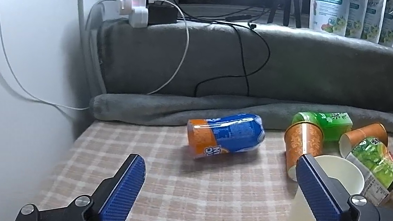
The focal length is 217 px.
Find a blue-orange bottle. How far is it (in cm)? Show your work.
Position in the image: (225, 138)
Edge pixels: (223, 117), (228, 153)
Size in the image = sqrt((228 - 223)**2 + (153 - 117)**2) = 36 px
Physical size ~ 6.0 cm
Distance = focal length * physical size / size in the image = 217 * 6.0 / 36 = 36.2 cm
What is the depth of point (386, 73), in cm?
41.8
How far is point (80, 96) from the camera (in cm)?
44.7
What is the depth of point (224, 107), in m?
0.445
